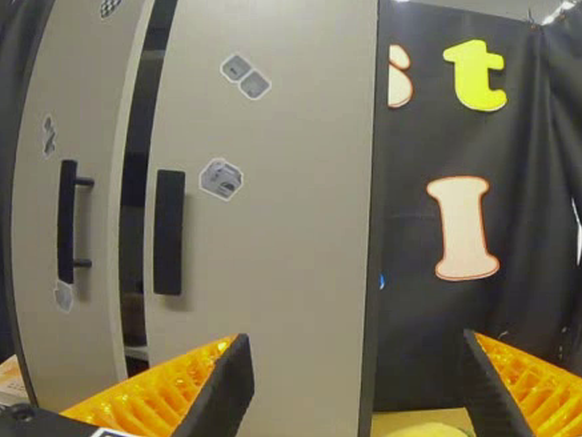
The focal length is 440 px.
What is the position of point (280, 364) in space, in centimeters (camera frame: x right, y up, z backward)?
(-1.8, -20.1, -49.2)

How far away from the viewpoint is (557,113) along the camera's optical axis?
1055 millimetres

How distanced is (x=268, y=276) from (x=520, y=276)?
863mm

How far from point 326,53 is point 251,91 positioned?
0.339 feet

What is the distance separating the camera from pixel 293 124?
18.36 inches

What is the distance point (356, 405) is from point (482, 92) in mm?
1022

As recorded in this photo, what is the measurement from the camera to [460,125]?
107.0 cm

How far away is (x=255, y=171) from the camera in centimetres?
46.8

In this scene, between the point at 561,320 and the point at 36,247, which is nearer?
the point at 36,247

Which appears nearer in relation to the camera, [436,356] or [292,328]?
[292,328]

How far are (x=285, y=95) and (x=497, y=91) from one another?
0.912 m

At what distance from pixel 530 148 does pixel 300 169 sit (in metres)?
0.926

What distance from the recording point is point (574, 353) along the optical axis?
0.960m

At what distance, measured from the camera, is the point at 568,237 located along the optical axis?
3.303 ft

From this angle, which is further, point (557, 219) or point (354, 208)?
point (557, 219)

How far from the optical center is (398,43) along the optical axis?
1101mm

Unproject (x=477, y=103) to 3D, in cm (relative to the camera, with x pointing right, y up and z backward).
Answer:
(52.6, 36.5, -108.4)

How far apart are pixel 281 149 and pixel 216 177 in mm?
81

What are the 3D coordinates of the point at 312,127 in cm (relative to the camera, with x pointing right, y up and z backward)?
(2.3, 11.5, -46.8)

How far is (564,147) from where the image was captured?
1.025 metres

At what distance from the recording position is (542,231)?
1.040m
